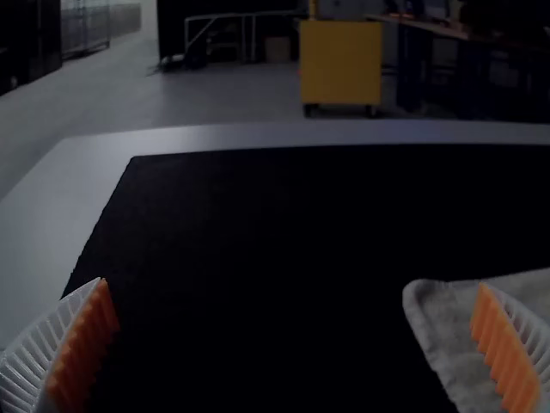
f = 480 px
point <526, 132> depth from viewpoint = 45 inches.
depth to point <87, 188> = 31 inches.
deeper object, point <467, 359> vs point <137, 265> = Point <137, 265>.
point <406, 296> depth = 18 inches.
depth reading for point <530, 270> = 20 inches.
